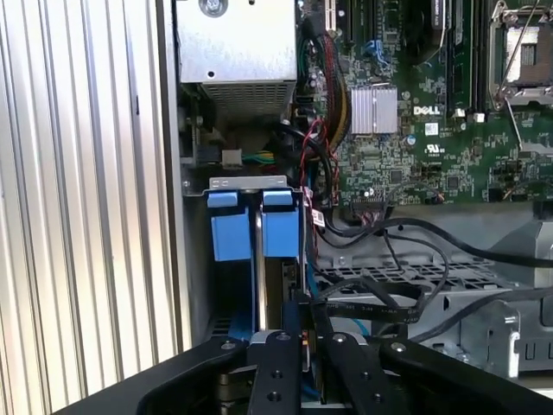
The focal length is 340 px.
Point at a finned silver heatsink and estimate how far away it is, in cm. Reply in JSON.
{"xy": [374, 110], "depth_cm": 32.5}
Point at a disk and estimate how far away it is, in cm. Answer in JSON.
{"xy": [274, 293], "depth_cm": 20.9}
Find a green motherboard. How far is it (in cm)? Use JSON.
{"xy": [431, 130], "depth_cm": 33.5}
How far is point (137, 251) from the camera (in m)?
0.351
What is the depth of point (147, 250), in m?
0.351
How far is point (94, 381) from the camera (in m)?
0.356
